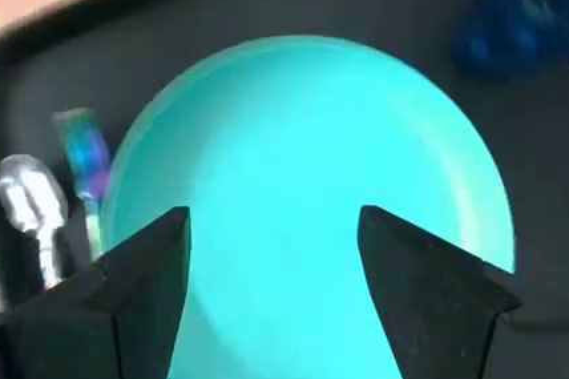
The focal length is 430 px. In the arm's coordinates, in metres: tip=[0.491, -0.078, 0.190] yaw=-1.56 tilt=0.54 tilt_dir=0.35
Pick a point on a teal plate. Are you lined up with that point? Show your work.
Teal plate: at (318, 137)
Going straight down, the gripper lands at: (311, 223)
Offset right in the image ≈ 0.007 m
Offset up in the image ≈ 0.058 m
Image right, in the arm's axes = (cos(yaw), sin(yaw)) = (cos(-1.56), sin(-1.56)) = (0.011, -1.000)
Image up, in the arm's axes = (-sin(yaw), cos(yaw)) = (1.000, 0.011)
Move = offset right × image right + offset up × image up = 0.007 × (0.011, -1.000) + 0.058 × (1.000, 0.011) = (0.058, -0.006) m
Goal = tip + move = (0.491, -0.078) + (0.058, -0.006) = (0.549, -0.084) m
Length of the move = √(0.058² + (-0.006)²) = 0.058 m
Lined up (within 0.02 m)? 0.058 ≥ 0.02, so no
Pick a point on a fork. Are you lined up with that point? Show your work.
Fork: at (85, 162)
Going straight down, the gripper lands at: (311, 223)
Offset right in the image ≈ -0.166 m
Offset up in the image ≈ 0.045 m
Image right, in the arm's axes = (cos(yaw), sin(yaw)) = (cos(-1.56), sin(-1.56)) = (0.011, -1.000)
Image up, in the arm's axes = (-sin(yaw), cos(yaw)) = (1.000, 0.011)
Move = offset right × image right + offset up × image up = -0.166 × (0.011, -1.000) + 0.045 × (1.000, 0.011) = (0.043, 0.166) m
Goal = tip + move = (0.491, -0.078) + (0.043, 0.166) = (0.534, 0.088) m
Length of the move = √(0.043² + 0.166²) = 0.171 m
Lined up (within 0.02 m)? 0.171 ≥ 0.02, so no
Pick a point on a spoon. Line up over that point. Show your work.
Spoon: at (25, 197)
Going straight down, the gripper lands at: (311, 223)
Offset right in the image ≈ -0.210 m
Offset up in the image ≈ 0.019 m
Image right, in the arm's axes = (cos(yaw), sin(yaw)) = (cos(-1.56), sin(-1.56)) = (0.011, -1.000)
Image up, in the arm's axes = (-sin(yaw), cos(yaw)) = (1.000, 0.011)
Move = offset right × image right + offset up × image up = -0.210 × (0.011, -1.000) + 0.019 × (1.000, 0.011) = (0.017, 0.210) m
Goal = tip + move = (0.491, -0.078) + (0.017, 0.210) = (0.508, 0.132) m
Length of the move = √(0.017² + 0.210²) = 0.211 m
Already lined up (within 0.02 m)? 0.211 ≥ 0.02, so no
